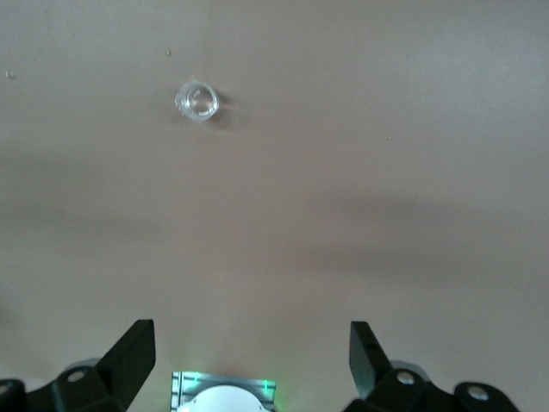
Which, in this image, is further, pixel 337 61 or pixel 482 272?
pixel 482 272

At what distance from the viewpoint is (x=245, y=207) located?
526mm

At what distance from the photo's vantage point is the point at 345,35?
451 mm

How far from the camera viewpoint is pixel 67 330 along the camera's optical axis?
59.4 cm

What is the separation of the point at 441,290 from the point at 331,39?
45.1 centimetres

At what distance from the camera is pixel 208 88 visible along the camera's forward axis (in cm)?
46.7

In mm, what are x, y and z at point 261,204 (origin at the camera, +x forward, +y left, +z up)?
(526, 20, 2)

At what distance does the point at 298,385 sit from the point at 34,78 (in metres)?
0.673

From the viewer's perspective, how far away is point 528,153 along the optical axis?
50.4 cm

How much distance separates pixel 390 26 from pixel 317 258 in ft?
1.175

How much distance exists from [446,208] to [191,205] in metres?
0.406

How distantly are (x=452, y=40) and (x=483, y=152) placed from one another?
17.1 cm

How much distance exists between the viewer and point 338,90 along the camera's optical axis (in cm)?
47.3

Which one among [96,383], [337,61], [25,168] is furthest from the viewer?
[25,168]

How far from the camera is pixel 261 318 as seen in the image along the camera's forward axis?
1.942 feet

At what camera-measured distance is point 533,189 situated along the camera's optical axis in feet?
1.711

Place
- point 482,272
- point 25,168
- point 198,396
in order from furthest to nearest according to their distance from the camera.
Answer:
point 198,396
point 482,272
point 25,168

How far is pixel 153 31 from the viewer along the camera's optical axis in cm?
44.8

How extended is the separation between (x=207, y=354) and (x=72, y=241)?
1.007 ft

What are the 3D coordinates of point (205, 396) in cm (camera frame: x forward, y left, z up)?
(61.2, 12.7, -35.2)

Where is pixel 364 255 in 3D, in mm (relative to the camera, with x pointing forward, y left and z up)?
(555, -150, -83)

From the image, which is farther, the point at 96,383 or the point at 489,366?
the point at 489,366

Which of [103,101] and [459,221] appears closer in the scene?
[103,101]
